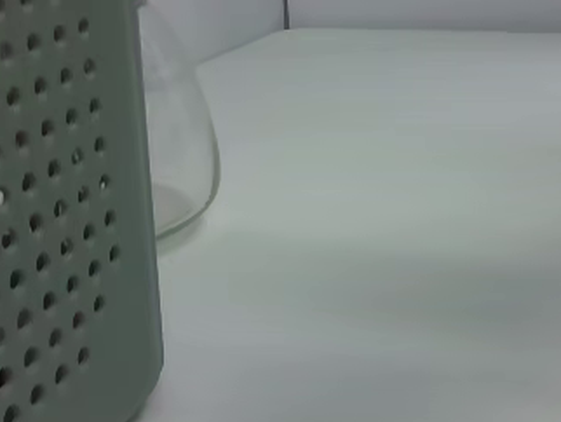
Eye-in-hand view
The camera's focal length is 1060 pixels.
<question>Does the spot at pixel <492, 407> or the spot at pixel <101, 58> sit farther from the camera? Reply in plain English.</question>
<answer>The farther one is the spot at pixel <492, 407>.</answer>
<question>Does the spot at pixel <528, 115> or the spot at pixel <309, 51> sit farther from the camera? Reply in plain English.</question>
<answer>The farther one is the spot at pixel <309, 51>.</answer>
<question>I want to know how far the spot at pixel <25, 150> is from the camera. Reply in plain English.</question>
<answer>About 0.247 metres.</answer>
